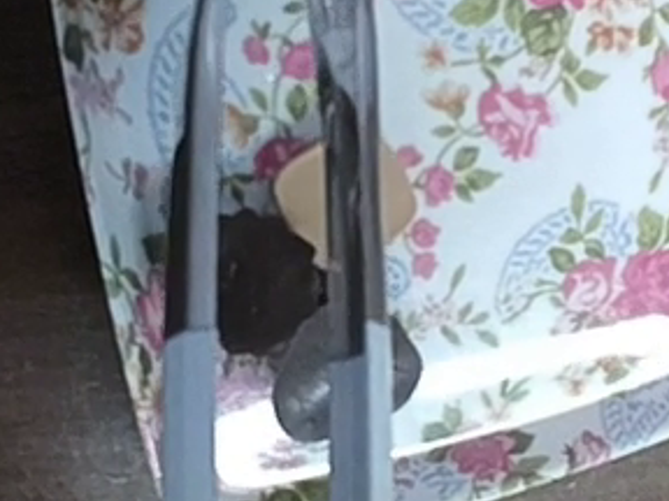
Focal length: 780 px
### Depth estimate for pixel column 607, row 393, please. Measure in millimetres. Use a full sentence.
From the lens, pixel column 607, row 393 is about 205 mm away.

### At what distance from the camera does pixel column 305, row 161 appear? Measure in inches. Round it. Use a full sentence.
The range from the camera to pixel column 305, row 161 is 6 in.

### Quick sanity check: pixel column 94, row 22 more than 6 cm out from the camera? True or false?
True

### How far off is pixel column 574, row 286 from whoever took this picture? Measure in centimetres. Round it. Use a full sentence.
Relative to the camera, pixel column 574, row 286 sits at a depth of 19 cm.

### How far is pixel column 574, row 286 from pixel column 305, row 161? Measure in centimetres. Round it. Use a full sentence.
In the real scene, pixel column 574, row 286 and pixel column 305, row 161 are separated by 8 cm, point to point.

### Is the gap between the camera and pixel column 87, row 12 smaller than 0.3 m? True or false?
True

